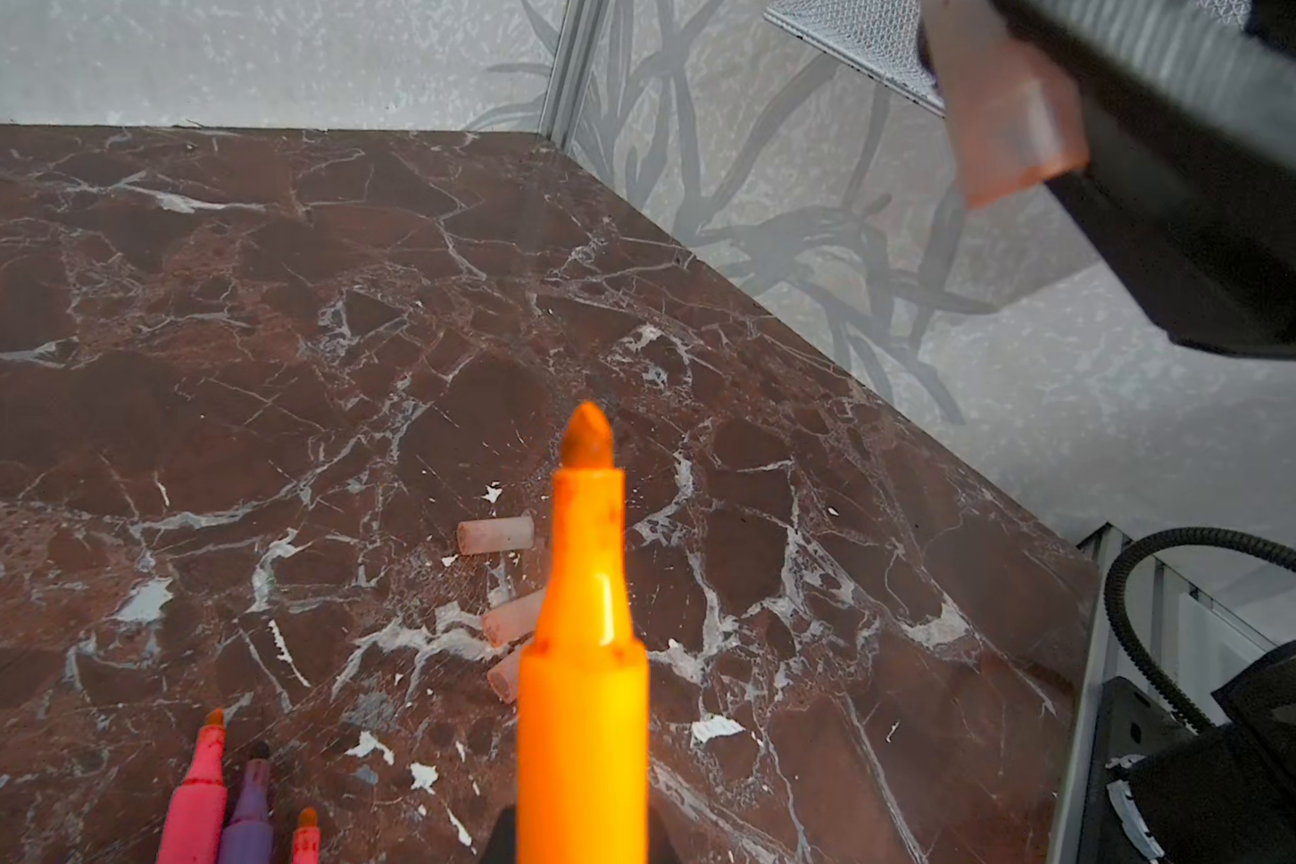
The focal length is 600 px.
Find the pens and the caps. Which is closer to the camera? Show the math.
Pens: pixel (581, 708), depth ≈ 6.3 cm
Caps: pixel (496, 534), depth ≈ 29.5 cm
Compare the depths: 6.3 < 29.5
Answer: pens
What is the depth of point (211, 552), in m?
0.253
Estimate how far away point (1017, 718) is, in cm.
35.0
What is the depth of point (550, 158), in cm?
67.7
